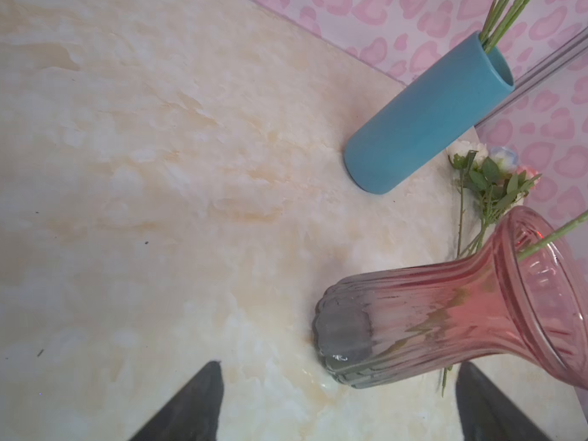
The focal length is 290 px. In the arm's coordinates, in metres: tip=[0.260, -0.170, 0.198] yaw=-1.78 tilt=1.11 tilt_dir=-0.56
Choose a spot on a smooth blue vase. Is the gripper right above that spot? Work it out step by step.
Smooth blue vase: pixel (466, 84)
Spot straight below the gripper: (194, 390)
Error right in the image ≈ 0.160 m
Error up in the image ≈ 0.254 m
Image right, in the arm's axes = (cos(yaw), sin(yaw)) = (cos(-1.78), sin(-1.78)) = (-0.208, -0.978)
Image up, in the arm's axes = (-sin(yaw), cos(yaw)) = (0.978, -0.208)
Move = error right × image right + error up × image up = 0.160 × (-0.208, -0.978) + 0.254 × (0.978, -0.208) = (0.215, -0.209) m
Target = tip + move = (0.260, -0.170) + (0.215, -0.209) = (0.475, -0.379) m
Length of the move = √(0.215² + (-0.209)²) = 0.300 m
Lined up (within 0.02 m)? 0.300 ≥ 0.02, so no
